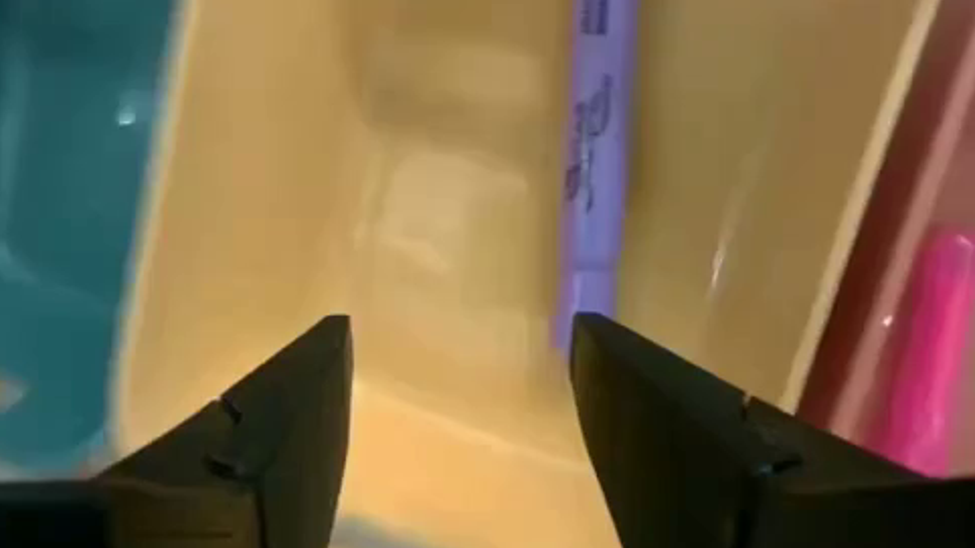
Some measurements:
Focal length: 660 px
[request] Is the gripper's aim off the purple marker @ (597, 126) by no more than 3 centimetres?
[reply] no
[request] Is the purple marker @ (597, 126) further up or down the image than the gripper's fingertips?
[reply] up
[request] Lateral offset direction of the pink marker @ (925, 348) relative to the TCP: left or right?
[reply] right
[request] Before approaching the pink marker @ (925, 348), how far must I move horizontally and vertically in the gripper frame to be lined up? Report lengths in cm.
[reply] right by 12.2 centimetres / down by 3.0 centimetres
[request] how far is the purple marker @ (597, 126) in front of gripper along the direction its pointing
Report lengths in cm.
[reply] 8.0 centimetres
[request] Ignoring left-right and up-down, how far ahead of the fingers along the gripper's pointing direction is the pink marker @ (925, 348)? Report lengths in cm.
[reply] 4.8 centimetres
